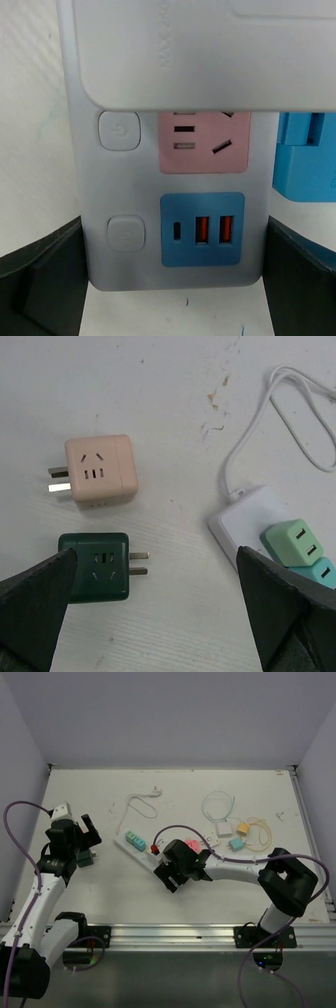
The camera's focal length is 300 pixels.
Q: How far off is the large white plug at x=242, y=53 from whoever took this picture in inches?
A: 2.9
Q: I need to line up with the large white plug at x=242, y=53. How far sideways in inches? Use signs: + is right.
A: 0.7
